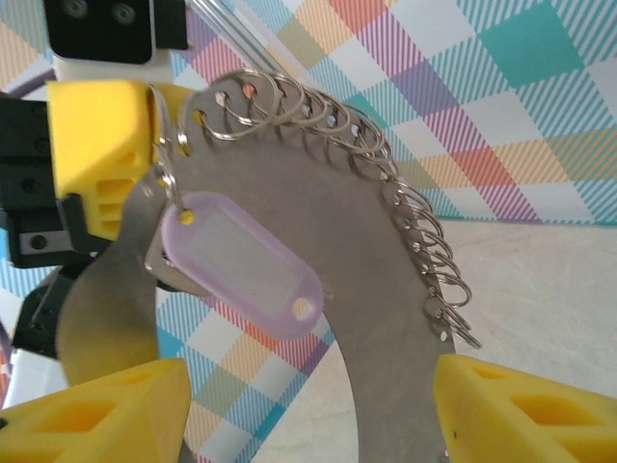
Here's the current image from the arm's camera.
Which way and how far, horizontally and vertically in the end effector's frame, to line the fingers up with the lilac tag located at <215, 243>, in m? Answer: 0.023 to the left, 0.029 up
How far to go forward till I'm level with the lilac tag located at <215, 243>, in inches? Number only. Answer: 0.6
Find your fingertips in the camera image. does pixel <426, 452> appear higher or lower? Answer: lower
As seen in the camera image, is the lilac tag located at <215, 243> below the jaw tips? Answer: no
